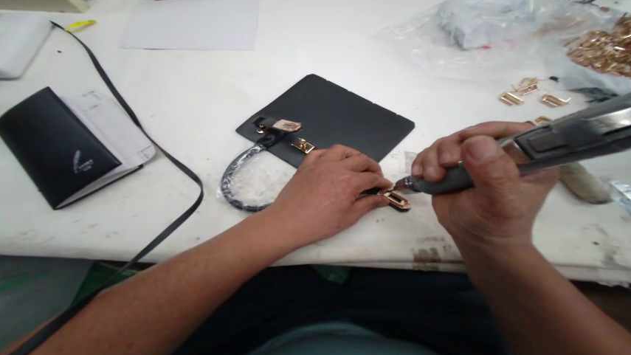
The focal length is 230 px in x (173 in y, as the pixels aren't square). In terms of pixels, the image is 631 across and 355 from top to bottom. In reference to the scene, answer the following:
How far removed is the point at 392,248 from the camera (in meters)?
0.275

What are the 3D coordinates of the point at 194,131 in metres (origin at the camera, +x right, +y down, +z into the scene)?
(-0.165, -0.085, 0.309)

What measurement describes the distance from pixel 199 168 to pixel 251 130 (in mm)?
93

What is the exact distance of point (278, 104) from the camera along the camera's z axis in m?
0.318

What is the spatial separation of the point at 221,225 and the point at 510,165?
0.278 m

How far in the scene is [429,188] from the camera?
0.676 feet

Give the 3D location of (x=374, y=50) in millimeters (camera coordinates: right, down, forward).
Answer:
(95, -274, 333)

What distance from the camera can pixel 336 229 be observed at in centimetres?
22.3

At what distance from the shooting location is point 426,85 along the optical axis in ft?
1.076

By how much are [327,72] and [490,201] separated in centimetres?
30.9

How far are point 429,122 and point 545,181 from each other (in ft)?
0.587

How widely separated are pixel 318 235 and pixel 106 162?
0.258m

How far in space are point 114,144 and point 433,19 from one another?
21.53 inches

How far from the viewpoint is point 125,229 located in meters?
0.280

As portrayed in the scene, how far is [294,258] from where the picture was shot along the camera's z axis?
0.268 meters

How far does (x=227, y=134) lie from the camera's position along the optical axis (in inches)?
12.07

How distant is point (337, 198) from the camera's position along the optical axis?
212mm

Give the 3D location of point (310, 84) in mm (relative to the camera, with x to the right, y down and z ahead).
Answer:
(-8, -186, 323)
